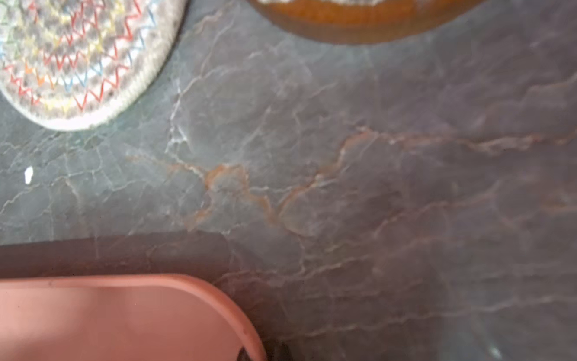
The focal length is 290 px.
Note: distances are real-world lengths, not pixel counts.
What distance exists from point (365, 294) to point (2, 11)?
0.591 ft

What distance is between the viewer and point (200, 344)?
93mm

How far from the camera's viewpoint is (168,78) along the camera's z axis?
0.349ft

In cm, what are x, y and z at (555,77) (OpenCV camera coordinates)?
(6.7, -2.4, 8.3)

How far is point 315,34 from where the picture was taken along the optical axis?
0.302 ft

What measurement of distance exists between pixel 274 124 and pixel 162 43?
1.87 inches

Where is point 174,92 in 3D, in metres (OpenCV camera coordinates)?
(-0.043, -0.030, 0.106)

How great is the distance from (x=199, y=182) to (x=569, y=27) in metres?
0.110

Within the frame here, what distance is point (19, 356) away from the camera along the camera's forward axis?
0.368 feet

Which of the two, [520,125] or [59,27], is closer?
[520,125]

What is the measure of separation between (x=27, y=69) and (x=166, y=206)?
83 mm

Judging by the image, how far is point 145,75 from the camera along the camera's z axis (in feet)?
0.333

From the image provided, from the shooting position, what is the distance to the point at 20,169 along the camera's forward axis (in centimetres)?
12.2

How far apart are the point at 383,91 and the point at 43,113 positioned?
12.8cm

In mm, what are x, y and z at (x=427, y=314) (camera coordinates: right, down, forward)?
(39, 36, 87)

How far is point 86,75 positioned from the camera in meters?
0.106

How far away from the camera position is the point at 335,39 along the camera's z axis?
9.2 centimetres

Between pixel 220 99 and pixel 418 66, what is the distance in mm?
62

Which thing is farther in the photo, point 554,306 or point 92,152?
point 92,152

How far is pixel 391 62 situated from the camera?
0.091 m

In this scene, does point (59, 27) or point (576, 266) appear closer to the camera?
point (576, 266)
